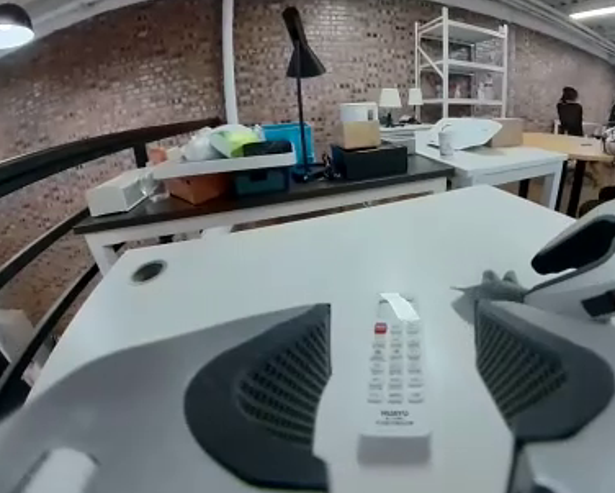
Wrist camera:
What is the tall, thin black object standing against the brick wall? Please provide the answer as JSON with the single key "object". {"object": "lamp"}
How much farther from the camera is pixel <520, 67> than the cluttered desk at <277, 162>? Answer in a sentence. The extra depth of pixel <520, 67> over the cluttered desk at <277, 162> is 4.8 ft.
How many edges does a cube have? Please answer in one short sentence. A cube has twelve edges.
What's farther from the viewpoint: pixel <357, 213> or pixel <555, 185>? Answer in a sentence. Between pixel <357, 213> and pixel <555, 185>, the one lying at greater depth is pixel <555, 185>.
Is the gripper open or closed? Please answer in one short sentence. The gripper is open.
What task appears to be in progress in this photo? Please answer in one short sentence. The gripper appears to be positioned to pick up a white remote control from a table.
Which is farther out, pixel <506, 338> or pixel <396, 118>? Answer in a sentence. As for pixel <506, 338> and pixel <396, 118>, the farther away is pixel <396, 118>.
